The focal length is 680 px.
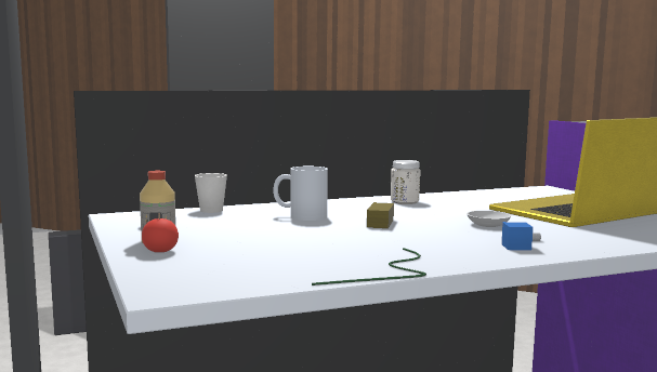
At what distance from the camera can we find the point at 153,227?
1.102 metres

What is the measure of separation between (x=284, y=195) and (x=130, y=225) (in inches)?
19.41

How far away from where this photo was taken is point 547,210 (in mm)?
1476

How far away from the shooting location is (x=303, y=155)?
1741mm

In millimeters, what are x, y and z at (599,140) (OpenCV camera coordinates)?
(520, -88, 1344)

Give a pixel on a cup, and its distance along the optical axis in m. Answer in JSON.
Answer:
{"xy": [211, 191], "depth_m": 1.456}

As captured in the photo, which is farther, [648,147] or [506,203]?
[506,203]

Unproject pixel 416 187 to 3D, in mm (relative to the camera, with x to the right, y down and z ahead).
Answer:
(202, 4, 1594)

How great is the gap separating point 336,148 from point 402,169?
0.812ft

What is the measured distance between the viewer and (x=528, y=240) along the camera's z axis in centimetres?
117.7

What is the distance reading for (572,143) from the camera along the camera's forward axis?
71.56 inches

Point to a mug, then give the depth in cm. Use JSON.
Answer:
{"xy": [305, 193], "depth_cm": 139.3}

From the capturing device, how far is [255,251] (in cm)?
114.4

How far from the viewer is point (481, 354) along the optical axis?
206.1 centimetres

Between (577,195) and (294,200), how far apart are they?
55.4 centimetres

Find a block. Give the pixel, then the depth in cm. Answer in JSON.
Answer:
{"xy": [380, 215], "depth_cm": 133.3}

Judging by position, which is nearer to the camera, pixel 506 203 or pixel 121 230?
pixel 121 230

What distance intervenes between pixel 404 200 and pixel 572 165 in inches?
20.57

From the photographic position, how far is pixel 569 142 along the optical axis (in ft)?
5.986
